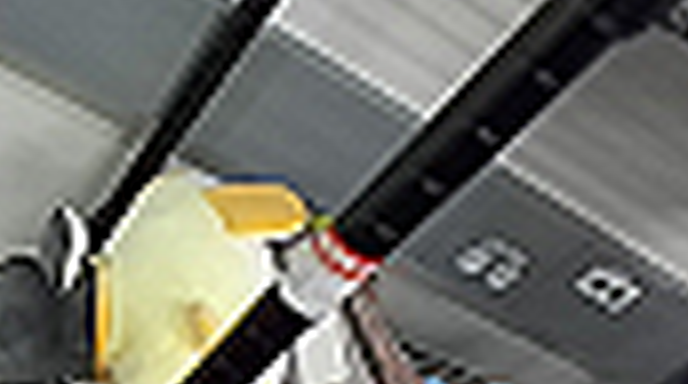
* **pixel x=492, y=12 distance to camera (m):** 0.68
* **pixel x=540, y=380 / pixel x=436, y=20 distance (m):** 0.57
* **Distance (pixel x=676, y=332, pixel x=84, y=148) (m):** 0.71
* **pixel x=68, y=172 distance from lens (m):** 0.69
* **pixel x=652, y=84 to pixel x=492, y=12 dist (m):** 0.18
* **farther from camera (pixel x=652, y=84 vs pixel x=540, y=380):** pixel x=540, y=380
